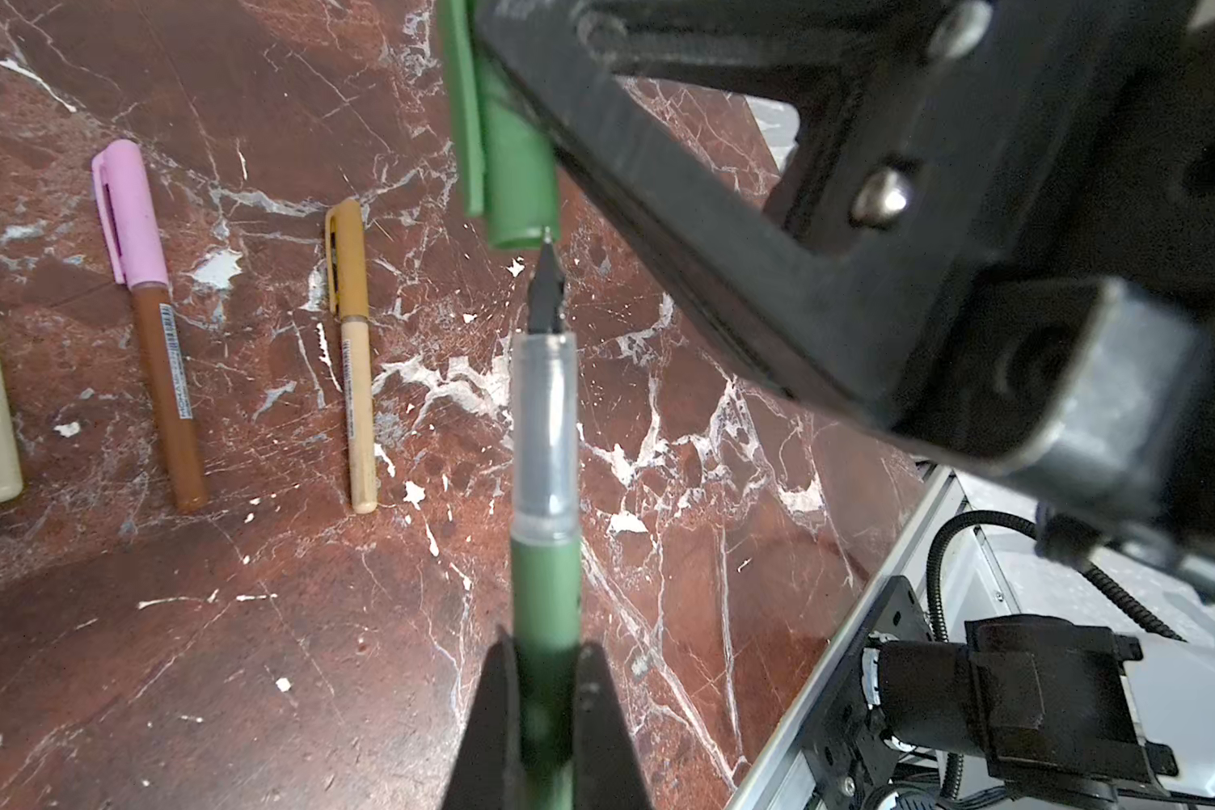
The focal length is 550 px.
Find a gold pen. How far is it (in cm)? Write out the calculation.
Position in the image: (345, 220)
Edge pixels: (342, 202), (360, 512)
Size in the image = sqrt((360 - 342)^2 + (512 - 202)^2) = 311 px
Physical size: about 13.8 cm
Depth = focal length * physical size / size in the image = 550 * 13.8 / 311 = 24.4 cm
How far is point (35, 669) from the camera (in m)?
0.168
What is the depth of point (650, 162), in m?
0.078
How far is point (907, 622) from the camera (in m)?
0.445
